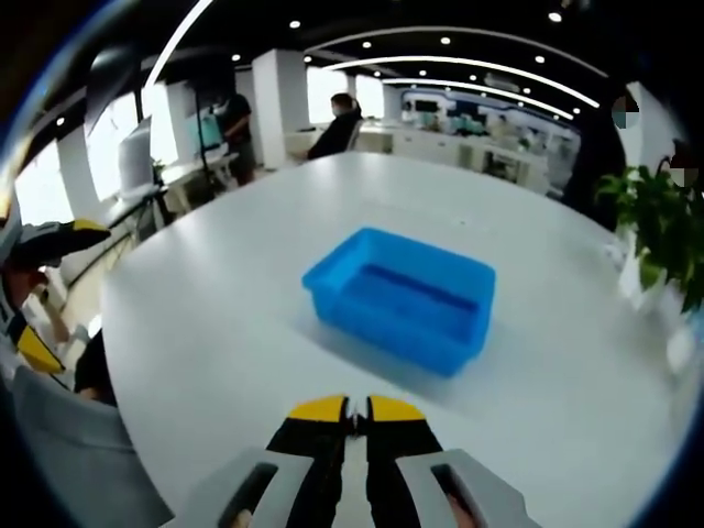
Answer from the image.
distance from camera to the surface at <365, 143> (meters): 3.12
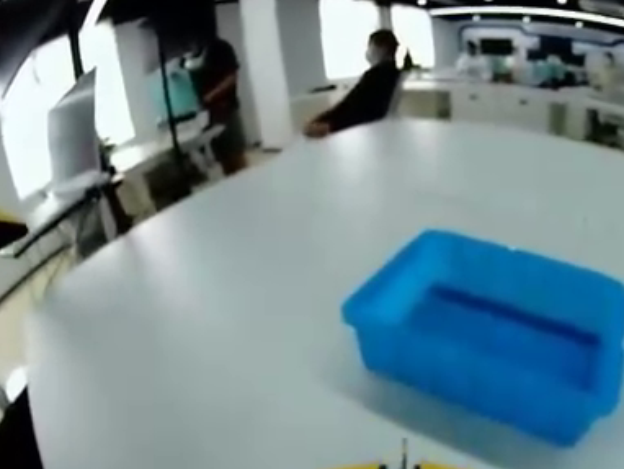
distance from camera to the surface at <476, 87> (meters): 2.21
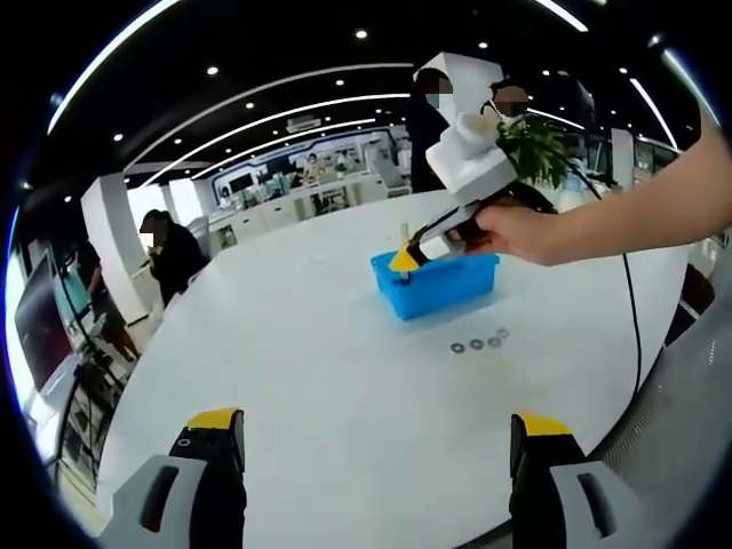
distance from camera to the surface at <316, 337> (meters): 0.33
